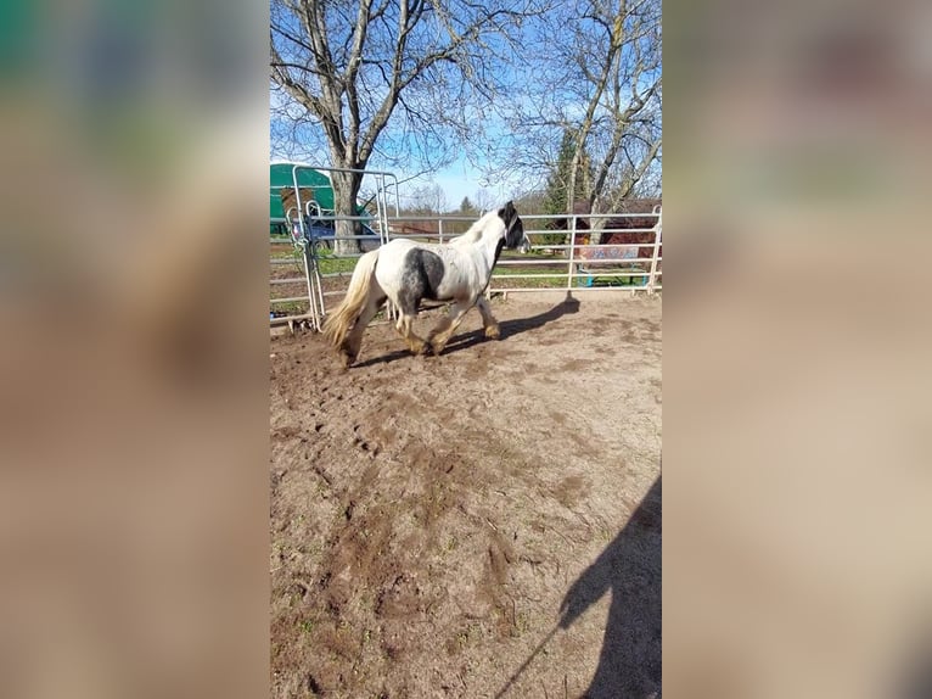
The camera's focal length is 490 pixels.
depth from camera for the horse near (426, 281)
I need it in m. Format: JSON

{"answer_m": 4.38}

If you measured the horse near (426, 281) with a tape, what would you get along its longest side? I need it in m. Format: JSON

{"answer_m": 2.02}

